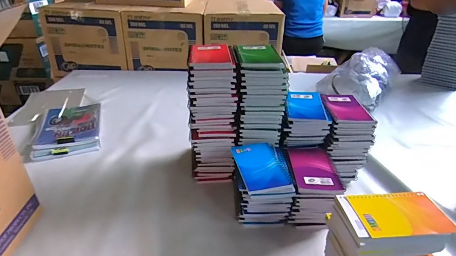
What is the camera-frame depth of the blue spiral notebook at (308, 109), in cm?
66.4
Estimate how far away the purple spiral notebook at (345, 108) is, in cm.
66.7
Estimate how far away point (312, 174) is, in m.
0.560
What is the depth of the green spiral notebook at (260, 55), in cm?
61.4
